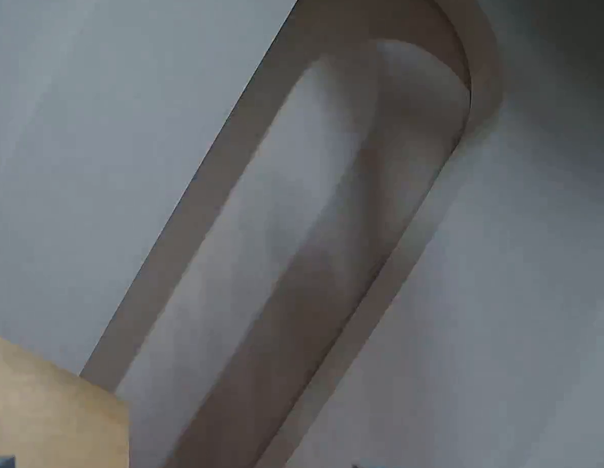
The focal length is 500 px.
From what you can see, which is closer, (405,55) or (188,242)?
(188,242)

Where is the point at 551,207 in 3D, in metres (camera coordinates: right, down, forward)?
(0.915, -0.106, 1.949)

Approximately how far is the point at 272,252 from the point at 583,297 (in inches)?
49.29

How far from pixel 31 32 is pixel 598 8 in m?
2.052

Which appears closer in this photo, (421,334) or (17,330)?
(17,330)

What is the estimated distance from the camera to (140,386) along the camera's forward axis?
165.0cm

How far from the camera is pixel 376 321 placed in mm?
1751

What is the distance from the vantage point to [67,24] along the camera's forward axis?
149.4 cm

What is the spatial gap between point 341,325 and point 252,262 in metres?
0.429

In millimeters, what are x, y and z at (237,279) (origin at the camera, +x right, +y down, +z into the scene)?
(-216, 150, 1753)

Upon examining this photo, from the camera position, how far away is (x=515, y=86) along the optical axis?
1.856 meters

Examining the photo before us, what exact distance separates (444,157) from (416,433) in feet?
3.376

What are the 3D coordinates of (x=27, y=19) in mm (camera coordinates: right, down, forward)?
(-826, -701, 1450)

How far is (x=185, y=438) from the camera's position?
1723mm

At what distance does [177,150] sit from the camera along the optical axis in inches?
57.48

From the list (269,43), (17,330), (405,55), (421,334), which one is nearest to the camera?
(17,330)

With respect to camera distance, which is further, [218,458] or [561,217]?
[561,217]

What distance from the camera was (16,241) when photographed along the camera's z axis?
4.282ft

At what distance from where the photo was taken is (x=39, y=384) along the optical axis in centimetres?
54.5

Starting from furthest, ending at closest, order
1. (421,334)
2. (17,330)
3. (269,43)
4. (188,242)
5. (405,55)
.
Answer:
(405,55)
(421,334)
(188,242)
(269,43)
(17,330)

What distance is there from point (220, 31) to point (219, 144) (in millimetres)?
360

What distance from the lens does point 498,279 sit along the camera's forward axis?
1891 millimetres

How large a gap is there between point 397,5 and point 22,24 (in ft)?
4.184
